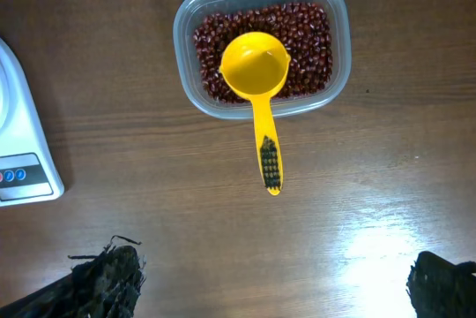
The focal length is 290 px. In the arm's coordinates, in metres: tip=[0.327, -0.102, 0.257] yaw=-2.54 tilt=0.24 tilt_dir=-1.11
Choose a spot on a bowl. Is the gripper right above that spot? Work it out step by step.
Bowl: at (186, 18)
Where the gripper would land: (273, 161)
Offset right in the picture ≈ -0.080 m
Offset up in the picture ≈ 0.128 m
Picture right, in the arm's axes = (cos(yaw), sin(yaw)) = (cos(-2.54), sin(-2.54)) = (-0.824, -0.566)
Picture up, in the arm's axes = (-sin(yaw), cos(yaw)) = (0.566, -0.824)
Move = offset right × picture right + offset up × picture up = -0.080 × (-0.824, -0.566) + 0.128 × (0.566, -0.824) = (0.138, -0.060) m
Goal = tip + move = (0.327, -0.102) + (0.138, -0.060) = (0.465, -0.162) m
Distance to move = √(0.138² + (-0.060)²) = 0.150 m
Lined up (within 0.02 m)? 0.150 ≥ 0.02, so no
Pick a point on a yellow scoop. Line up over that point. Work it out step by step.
Yellow scoop: at (256, 58)
Where the gripper would land: (273, 161)
Offset right in the picture ≈ -0.016 m
Offset up in the picture ≈ 0.095 m
Picture right, in the arm's axes = (cos(yaw), sin(yaw)) = (cos(-2.54), sin(-2.54)) = (-0.824, -0.566)
Picture up, in the arm's axes = (-sin(yaw), cos(yaw)) = (0.566, -0.824)
Move = offset right × picture right + offset up × picture up = -0.016 × (-0.824, -0.566) + 0.095 × (0.566, -0.824) = (0.067, -0.069) m
Goal = tip + move = (0.327, -0.102) + (0.067, -0.069) = (0.394, -0.171) m
Distance to move = √(0.067² + (-0.069)²) = 0.096 m
Already lined up (within 0.02 m)? 0.096 ≥ 0.02, so no
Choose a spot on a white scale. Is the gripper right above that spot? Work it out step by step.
White scale: at (29, 177)
Where the gripper would land: (273, 161)
Offset right in the picture ≈ -0.294 m
Offset up in the picture ≈ -0.037 m
Picture right, in the arm's axes = (cos(yaw), sin(yaw)) = (cos(-2.54), sin(-2.54)) = (-0.824, -0.566)
Picture up, in the arm's axes = (-sin(yaw), cos(yaw)) = (0.566, -0.824)
Move = offset right × picture right + offset up × picture up = -0.294 × (-0.824, -0.566) + (-0.037) × (0.566, -0.824) = (0.221, 0.197) m
Goal = tip + move = (0.327, -0.102) + (0.221, 0.197) = (0.548, 0.095) m
Distance to move = √(0.221² + 0.197²) = 0.296 m
Lined up (within 0.02 m)? 0.296 ≥ 0.02, so no
